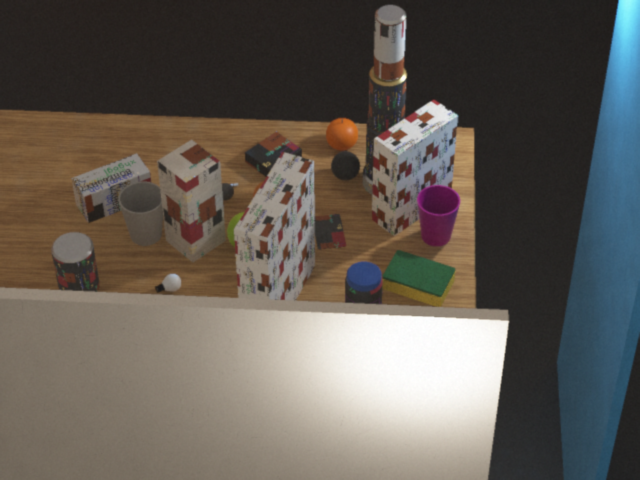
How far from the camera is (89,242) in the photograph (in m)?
2.661

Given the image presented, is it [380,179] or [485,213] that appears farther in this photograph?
[485,213]

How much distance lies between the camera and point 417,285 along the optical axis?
8.820ft

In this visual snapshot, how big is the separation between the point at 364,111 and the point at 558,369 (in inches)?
40.15

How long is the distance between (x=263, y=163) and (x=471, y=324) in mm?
927

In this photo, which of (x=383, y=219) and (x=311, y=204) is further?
(x=383, y=219)

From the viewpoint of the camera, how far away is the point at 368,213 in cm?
286.2

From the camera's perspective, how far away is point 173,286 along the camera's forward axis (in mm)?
2707

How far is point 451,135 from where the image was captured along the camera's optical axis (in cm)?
276.5

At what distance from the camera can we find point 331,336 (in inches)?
83.67

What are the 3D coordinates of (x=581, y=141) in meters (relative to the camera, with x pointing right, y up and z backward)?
(0.706, 0.266, -4.082)

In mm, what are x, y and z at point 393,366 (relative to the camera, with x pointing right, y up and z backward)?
(105, -181, -2165)

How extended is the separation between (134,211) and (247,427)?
665mm

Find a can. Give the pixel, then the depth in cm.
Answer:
(75, 263), 263.6 cm

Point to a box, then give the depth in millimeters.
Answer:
(278, 233), 2501 millimeters

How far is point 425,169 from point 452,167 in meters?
0.088

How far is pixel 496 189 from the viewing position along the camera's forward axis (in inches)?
155.73

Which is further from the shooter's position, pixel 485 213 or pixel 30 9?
pixel 30 9

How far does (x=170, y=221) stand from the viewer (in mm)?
2756
